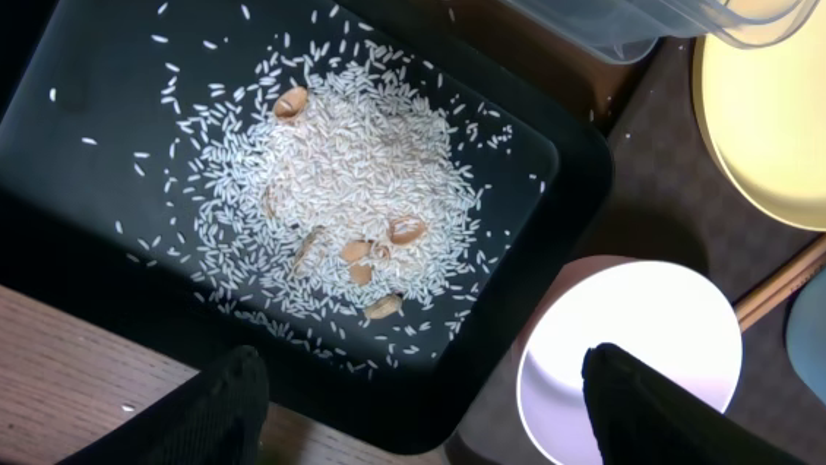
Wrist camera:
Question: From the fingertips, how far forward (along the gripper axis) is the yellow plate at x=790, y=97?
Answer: approximately 19.4 cm

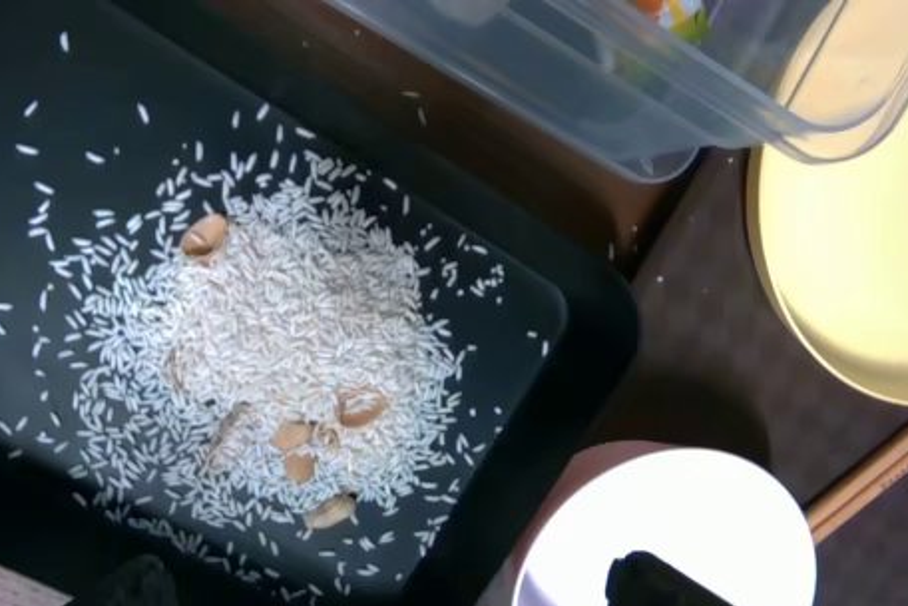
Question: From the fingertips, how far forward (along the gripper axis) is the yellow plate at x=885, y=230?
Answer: approximately 19.6 cm

